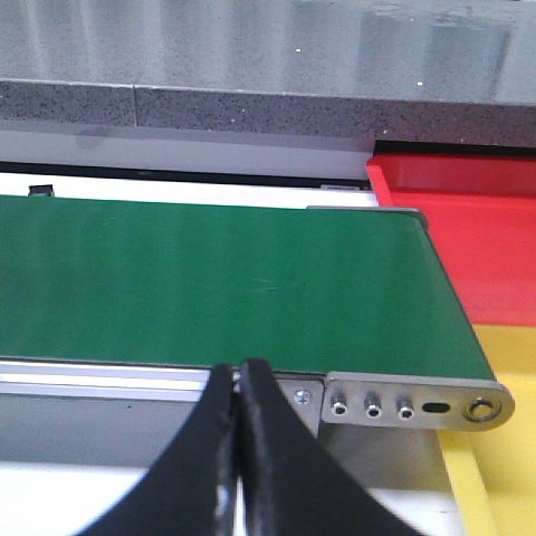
Prompt: Quick one: fingertip distance to the yellow plastic tray at (524, 475)?
Response: 22.8 centimetres

Prompt: Is the gripper more to the left than the glossy green conveyor belt at (310, 290) is? (Y/N)
Response: Y

Prompt: Measured only along the gripper's pointing direction, how far away from the fingertips is the glossy green conveyor belt at (310, 290)?
Response: 16.7 centimetres

